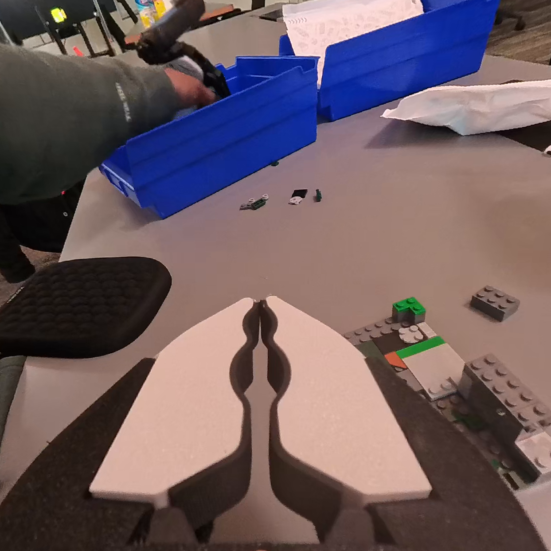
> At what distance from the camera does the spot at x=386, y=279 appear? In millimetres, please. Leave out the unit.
302
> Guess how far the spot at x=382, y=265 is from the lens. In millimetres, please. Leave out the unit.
318
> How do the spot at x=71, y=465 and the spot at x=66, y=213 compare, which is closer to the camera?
spot at x=71, y=465
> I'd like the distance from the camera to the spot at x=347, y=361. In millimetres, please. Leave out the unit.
93
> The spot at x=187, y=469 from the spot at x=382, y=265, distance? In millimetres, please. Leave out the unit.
282
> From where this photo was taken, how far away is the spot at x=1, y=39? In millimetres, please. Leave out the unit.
4467
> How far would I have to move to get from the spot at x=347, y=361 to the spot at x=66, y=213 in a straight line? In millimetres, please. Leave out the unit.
1371
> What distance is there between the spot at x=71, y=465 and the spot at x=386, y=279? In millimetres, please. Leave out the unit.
275
